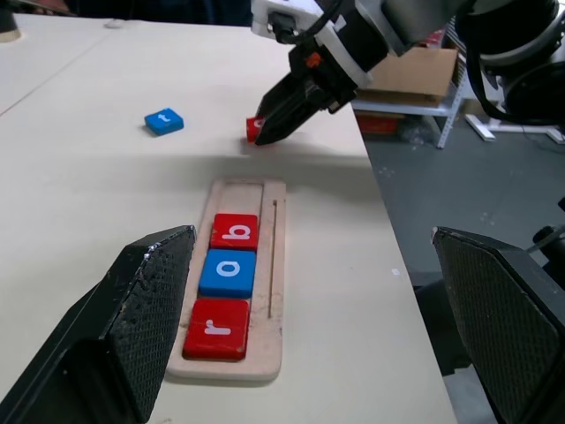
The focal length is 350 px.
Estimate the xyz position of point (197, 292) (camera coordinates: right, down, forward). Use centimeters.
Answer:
(-5.3, 4.9, 21.3)

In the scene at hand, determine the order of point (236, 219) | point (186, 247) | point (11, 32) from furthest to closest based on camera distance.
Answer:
point (11, 32), point (236, 219), point (186, 247)

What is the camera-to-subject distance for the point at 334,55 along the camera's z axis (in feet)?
0.901

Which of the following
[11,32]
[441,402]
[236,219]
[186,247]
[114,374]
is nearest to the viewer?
[114,374]

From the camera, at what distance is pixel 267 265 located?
0.235 m

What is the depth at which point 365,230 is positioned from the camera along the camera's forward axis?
10.75 inches

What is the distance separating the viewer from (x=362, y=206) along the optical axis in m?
0.297

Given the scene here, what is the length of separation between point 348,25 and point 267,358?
0.803ft

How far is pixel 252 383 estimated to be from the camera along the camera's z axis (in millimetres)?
180

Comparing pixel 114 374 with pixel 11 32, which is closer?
pixel 114 374

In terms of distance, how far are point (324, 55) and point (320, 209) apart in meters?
0.125

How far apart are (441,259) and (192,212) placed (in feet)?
0.701

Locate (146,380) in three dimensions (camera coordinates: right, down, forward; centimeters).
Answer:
(-2.7, 3.3, 6.8)

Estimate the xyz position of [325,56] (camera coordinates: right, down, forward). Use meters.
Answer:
(0.034, -0.127, 0.279)

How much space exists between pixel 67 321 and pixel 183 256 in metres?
0.036

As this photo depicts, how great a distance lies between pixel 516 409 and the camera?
0.066 m

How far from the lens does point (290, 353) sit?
0.632ft

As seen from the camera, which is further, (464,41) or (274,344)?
(464,41)

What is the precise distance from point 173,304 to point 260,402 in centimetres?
11.7

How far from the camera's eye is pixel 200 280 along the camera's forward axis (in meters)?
0.215

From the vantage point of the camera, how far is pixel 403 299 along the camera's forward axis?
0.229 meters

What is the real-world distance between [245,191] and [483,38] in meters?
0.224

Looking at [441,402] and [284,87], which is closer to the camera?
[441,402]
